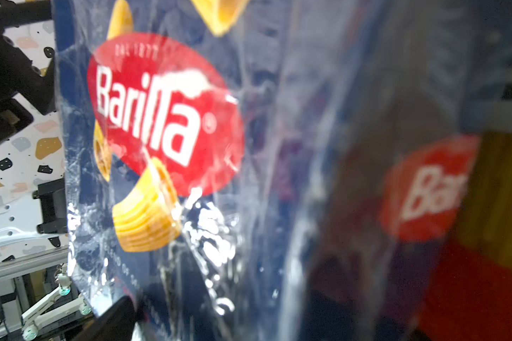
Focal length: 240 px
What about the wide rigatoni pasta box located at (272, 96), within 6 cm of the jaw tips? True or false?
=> False
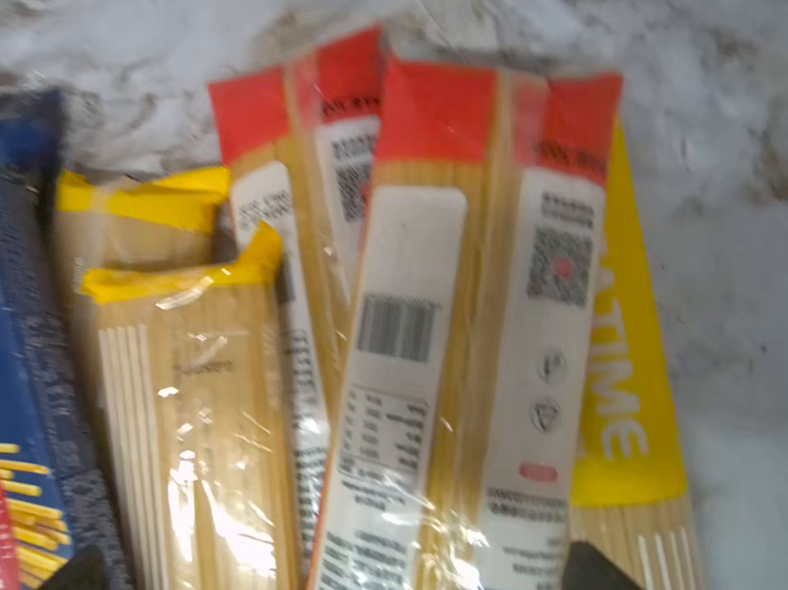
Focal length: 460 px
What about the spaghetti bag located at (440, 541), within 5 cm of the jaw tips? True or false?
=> False
